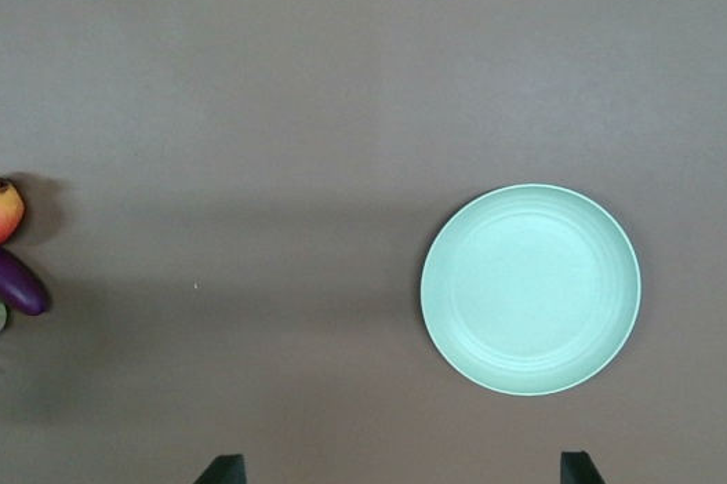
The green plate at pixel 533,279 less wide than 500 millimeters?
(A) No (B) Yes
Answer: (B)
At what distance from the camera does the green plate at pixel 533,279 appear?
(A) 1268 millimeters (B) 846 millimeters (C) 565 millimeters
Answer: (C)
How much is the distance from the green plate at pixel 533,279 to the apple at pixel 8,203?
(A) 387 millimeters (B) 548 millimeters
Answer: (B)
